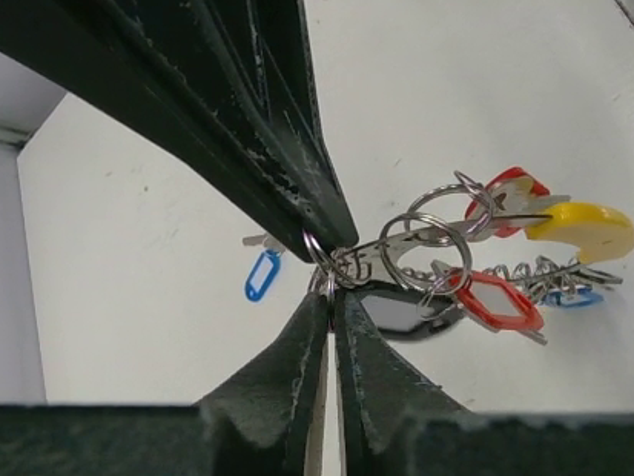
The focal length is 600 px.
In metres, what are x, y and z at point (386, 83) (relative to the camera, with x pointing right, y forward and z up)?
(0.051, 0.444, 0.114)

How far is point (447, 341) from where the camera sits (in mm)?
386

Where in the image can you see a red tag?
(496,304)

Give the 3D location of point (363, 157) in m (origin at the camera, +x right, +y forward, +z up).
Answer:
(0.035, 0.450, 0.060)

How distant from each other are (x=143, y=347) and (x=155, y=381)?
0.04 m

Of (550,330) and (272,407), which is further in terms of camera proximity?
(550,330)

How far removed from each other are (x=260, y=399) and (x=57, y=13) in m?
0.08

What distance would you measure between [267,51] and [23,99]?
810mm

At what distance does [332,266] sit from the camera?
144mm

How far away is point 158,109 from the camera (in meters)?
0.12

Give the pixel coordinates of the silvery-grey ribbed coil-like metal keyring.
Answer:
(538, 271)

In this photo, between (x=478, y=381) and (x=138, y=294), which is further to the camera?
(x=138, y=294)

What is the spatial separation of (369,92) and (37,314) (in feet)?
1.72

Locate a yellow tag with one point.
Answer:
(582,231)

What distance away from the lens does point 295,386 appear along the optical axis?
88mm

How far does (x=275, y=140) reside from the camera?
0.13 metres

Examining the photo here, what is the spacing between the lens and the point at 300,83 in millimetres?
153

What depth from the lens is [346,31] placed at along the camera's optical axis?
47.6 centimetres

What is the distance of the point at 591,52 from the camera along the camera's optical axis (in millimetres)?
348

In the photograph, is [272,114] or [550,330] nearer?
[272,114]

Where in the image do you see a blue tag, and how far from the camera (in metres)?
(261, 274), 0.502 metres
